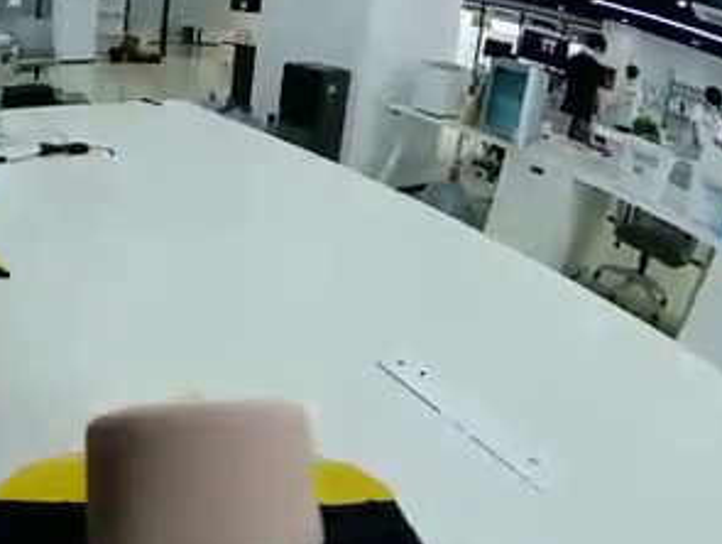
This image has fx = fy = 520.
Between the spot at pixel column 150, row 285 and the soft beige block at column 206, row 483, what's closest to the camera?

soft beige block at column 206, row 483

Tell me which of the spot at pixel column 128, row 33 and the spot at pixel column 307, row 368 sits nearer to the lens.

spot at pixel column 307, row 368

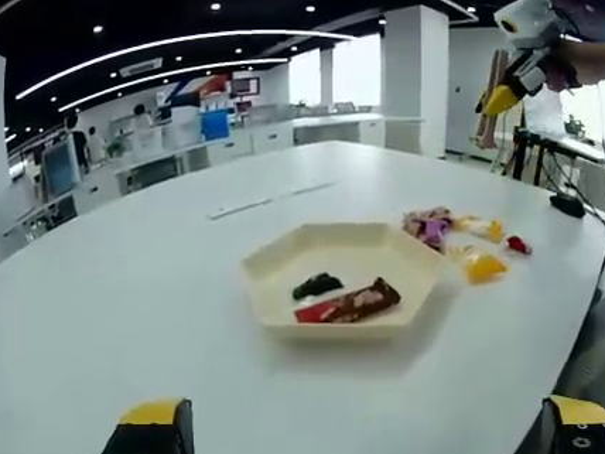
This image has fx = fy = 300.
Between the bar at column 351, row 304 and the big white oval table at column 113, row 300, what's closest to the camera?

bar

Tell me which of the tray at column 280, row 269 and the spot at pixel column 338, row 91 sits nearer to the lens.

tray at column 280, row 269

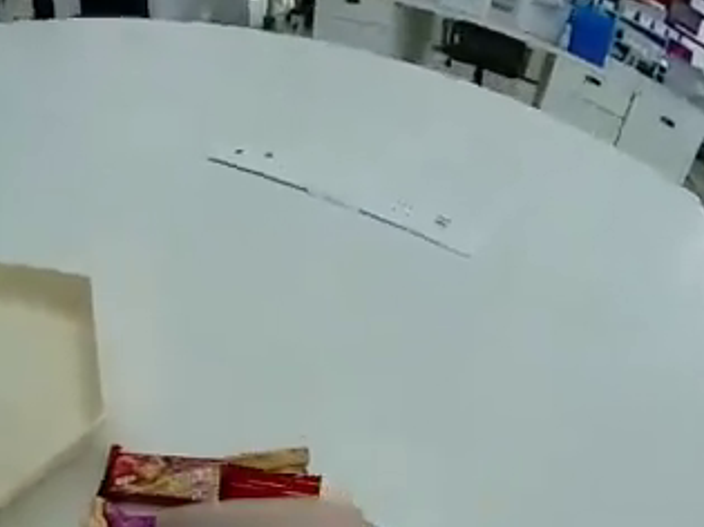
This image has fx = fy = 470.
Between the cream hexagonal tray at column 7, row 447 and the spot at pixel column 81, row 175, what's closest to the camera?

cream hexagonal tray at column 7, row 447

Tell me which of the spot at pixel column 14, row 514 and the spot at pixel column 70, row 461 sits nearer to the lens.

spot at pixel column 14, row 514

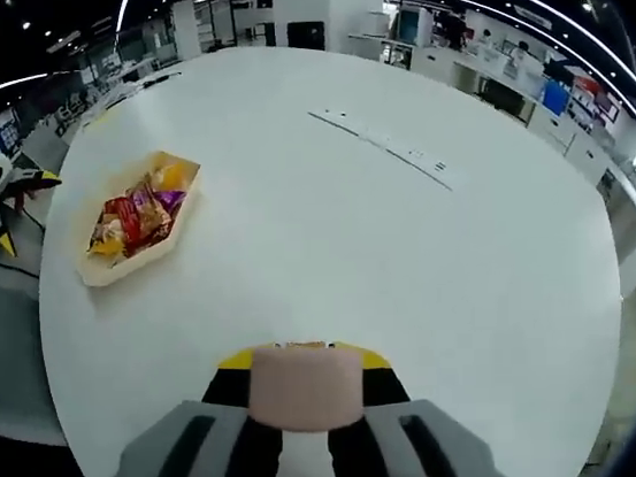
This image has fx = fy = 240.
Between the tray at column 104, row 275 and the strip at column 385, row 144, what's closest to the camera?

tray

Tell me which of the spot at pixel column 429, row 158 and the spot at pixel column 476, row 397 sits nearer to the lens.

spot at pixel column 476, row 397

